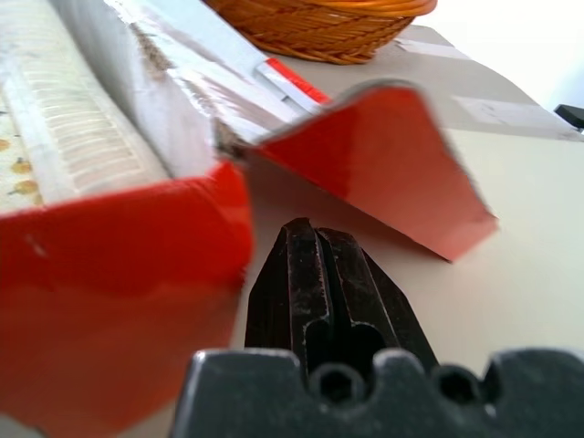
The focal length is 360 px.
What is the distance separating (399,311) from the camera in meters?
0.065

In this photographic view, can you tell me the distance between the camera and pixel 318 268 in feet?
0.228

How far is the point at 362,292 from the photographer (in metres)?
0.066

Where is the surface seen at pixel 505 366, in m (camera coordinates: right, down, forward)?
(0.029, 0.020, 0.048)

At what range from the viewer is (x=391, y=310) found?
0.211 ft

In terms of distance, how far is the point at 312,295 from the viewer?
63 mm

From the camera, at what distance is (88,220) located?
7.6 centimetres

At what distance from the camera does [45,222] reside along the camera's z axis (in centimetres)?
7.0

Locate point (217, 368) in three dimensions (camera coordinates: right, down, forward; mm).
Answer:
(-9, 20, 47)

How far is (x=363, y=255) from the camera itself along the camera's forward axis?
0.248 ft
